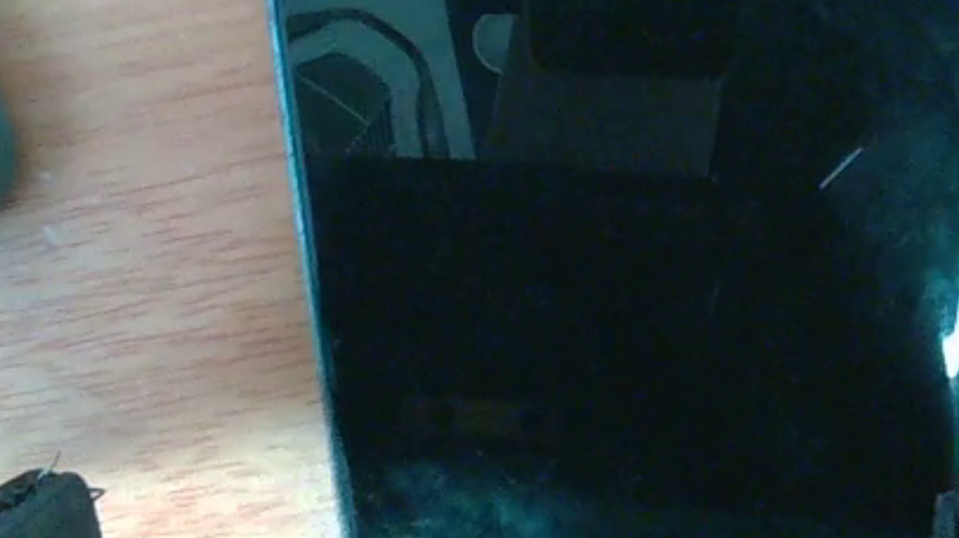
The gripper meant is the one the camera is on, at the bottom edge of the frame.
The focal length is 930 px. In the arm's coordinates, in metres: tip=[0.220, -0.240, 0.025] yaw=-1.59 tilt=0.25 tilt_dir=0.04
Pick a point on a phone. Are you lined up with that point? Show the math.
Phone: pixel (631, 102)
Going straight down, the gripper lands at: (520, 485)
Gap right in the picture ≈ 0.011 m
Gap up in the picture ≈ 0.043 m
Picture right, in the arm's axes = (cos(yaw), sin(yaw)) = (cos(-1.59), sin(-1.59)) = (-0.019, -1.000)
Picture up, in the arm's axes = (-sin(yaw), cos(yaw)) = (1.000, -0.019)
Move = gap right × picture right + gap up × picture up = 0.011 × (-0.019, -1.000) + 0.043 × (1.000, -0.019) = (0.043, -0.012) m
Target = tip + move = (0.220, -0.240) + (0.043, -0.012) = (0.263, -0.252) m
Length of the move = √(0.043² + (-0.012)²) = 0.045 m
Lined up (within 0.02 m)? 0.045 ≥ 0.02, so no
